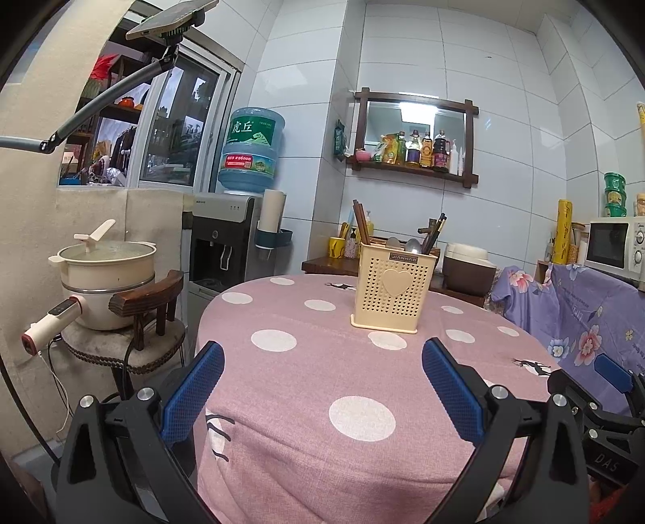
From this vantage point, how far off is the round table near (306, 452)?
168 millimetres.

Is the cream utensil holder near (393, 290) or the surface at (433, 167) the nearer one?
The cream utensil holder near (393, 290).

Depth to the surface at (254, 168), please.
938 millimetres.

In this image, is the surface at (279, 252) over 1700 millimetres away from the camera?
No.

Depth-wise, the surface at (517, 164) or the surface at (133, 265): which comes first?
The surface at (133, 265).

